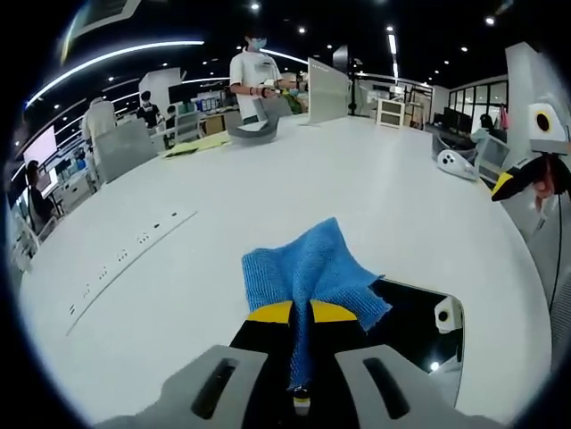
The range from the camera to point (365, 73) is 465.5 cm.
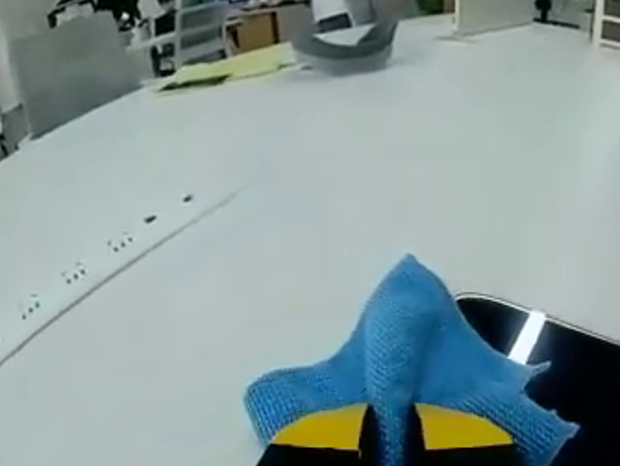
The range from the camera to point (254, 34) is 418.2 cm.
